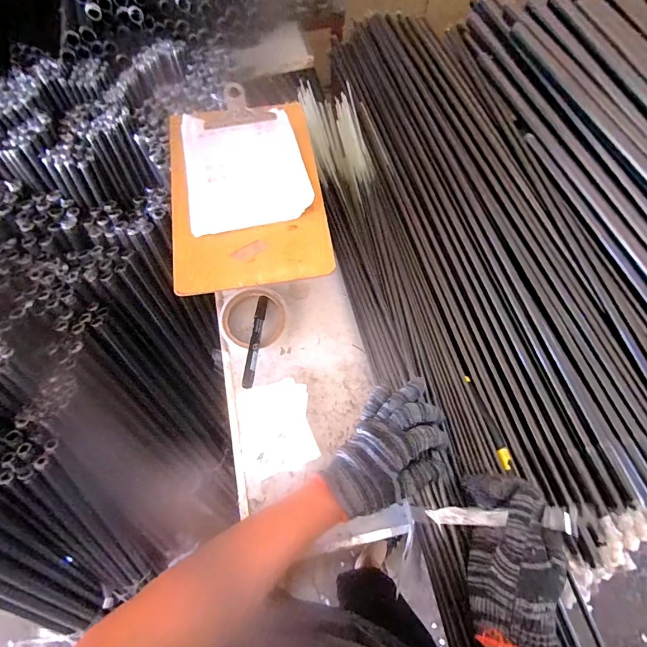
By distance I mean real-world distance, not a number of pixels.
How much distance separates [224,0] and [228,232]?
58.1 cm

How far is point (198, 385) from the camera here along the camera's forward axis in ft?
2.806

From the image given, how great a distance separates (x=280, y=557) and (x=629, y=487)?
38.5 cm

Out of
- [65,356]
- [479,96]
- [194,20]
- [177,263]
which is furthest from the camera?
[194,20]

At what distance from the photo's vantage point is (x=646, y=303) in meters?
0.502

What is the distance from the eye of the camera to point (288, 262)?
1.459 ft

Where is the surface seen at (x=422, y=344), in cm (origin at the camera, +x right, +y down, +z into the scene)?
(13.2, 2.8, 49.2)

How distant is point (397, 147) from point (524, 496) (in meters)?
0.545

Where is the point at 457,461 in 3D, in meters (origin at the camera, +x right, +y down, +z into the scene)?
(0.159, 0.164, 0.434)

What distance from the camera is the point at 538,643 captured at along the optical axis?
282mm

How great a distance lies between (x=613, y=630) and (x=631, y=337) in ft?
3.802

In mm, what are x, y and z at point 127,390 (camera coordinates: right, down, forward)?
(-369, 127, 689)

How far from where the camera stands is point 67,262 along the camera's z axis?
648 millimetres

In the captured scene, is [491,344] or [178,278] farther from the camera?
[491,344]

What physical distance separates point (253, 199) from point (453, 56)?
0.513 m

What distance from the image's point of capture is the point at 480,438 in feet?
1.473

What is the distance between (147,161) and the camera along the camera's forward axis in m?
0.642

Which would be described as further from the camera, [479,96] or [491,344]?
[479,96]

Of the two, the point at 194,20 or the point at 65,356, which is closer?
the point at 65,356

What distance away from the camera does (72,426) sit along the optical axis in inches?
22.84

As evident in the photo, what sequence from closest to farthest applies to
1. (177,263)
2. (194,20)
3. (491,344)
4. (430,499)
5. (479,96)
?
(430,499)
(177,263)
(491,344)
(479,96)
(194,20)

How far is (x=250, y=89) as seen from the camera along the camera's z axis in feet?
2.241

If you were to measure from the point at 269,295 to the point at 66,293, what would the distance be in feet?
1.230
